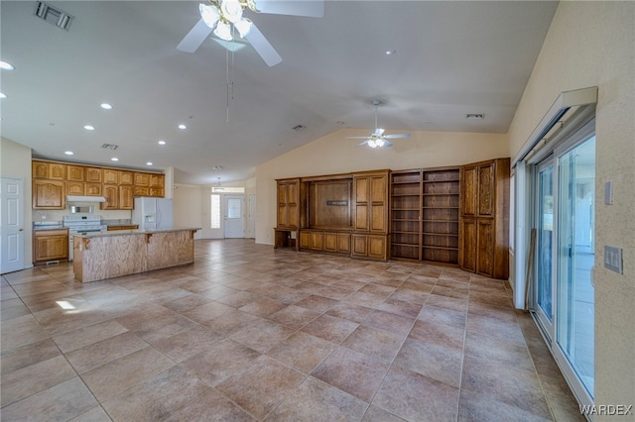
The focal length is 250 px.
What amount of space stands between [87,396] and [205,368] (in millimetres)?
812

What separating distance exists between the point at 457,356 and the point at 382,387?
96 cm

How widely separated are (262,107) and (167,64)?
79.0 inches

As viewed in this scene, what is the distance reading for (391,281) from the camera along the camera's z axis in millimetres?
4887

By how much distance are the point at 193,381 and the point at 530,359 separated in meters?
3.06

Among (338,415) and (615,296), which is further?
(338,415)

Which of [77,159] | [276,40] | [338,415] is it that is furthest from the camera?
[77,159]

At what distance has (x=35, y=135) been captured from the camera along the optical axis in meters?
5.47

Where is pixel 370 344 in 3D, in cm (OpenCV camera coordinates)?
(56, 141, 265)

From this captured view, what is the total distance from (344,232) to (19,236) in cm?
786

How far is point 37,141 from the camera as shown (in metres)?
5.73

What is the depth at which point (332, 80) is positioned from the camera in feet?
13.4

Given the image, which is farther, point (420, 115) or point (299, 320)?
point (420, 115)

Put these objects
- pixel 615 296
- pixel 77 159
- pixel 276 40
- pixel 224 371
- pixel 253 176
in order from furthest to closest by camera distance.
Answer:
pixel 253 176
pixel 77 159
pixel 276 40
pixel 224 371
pixel 615 296

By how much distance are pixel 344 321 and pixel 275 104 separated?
4.46 metres

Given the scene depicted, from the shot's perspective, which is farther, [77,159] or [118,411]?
[77,159]

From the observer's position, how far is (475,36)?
254cm

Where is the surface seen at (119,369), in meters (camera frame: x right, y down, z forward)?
(-1.74, 1.40, 2.21)

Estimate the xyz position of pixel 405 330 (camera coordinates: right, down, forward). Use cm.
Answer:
(103, 140, 295)

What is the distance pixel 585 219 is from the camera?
6.67 ft

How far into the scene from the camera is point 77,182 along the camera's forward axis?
277 inches

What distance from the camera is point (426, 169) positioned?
21.0ft

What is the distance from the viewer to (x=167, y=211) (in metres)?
8.52
